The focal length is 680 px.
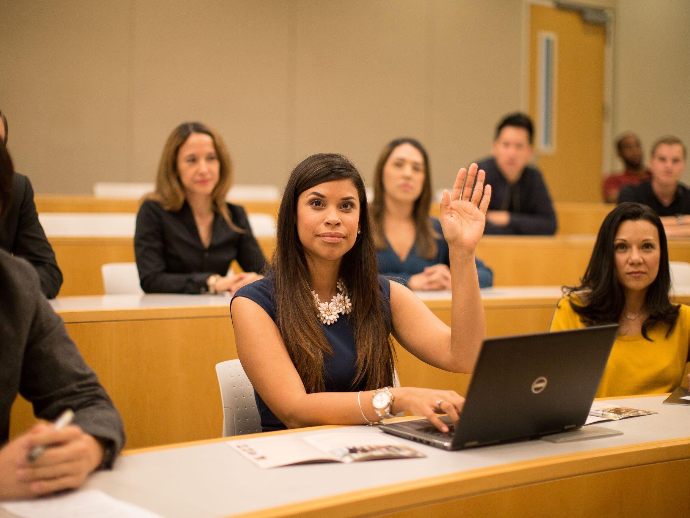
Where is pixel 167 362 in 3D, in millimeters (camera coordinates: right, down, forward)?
(-613, 358, 2347)

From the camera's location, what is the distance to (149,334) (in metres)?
2.32

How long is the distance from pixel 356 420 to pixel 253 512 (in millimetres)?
509

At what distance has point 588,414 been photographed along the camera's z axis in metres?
1.57

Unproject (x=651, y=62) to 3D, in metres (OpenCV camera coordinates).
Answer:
(3.45, -2.21, 7.75)

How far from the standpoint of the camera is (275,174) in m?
6.43

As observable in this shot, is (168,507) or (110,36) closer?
(168,507)

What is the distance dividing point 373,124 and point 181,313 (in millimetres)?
4662

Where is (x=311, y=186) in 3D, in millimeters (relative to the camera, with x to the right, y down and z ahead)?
(-83, -179, 1686)

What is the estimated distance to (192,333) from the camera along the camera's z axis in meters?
2.39

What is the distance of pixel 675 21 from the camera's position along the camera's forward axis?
780cm

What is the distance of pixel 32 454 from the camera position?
3.21 feet

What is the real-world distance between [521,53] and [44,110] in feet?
15.5

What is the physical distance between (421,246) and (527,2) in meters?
5.03

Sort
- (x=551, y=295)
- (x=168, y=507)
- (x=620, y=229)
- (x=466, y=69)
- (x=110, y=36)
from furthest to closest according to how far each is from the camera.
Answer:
(x=466, y=69)
(x=110, y=36)
(x=551, y=295)
(x=620, y=229)
(x=168, y=507)

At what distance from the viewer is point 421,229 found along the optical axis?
10.7 feet

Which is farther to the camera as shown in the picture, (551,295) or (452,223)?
(551,295)

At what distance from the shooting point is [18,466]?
98 cm

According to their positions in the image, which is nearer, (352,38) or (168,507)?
(168,507)

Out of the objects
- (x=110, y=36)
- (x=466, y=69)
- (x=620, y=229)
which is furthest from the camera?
(x=466, y=69)

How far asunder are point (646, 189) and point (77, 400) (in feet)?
12.3

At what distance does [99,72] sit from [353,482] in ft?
17.5

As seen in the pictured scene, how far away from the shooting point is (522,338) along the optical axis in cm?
119
